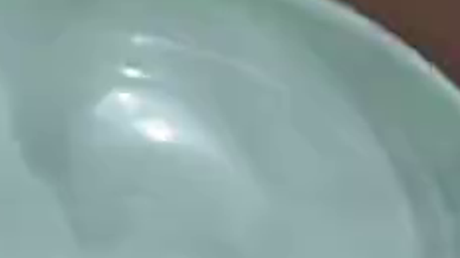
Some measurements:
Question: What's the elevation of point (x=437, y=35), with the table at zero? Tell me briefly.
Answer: Its height is 0.0 cm.

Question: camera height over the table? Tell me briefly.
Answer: It's 13.7 cm up.

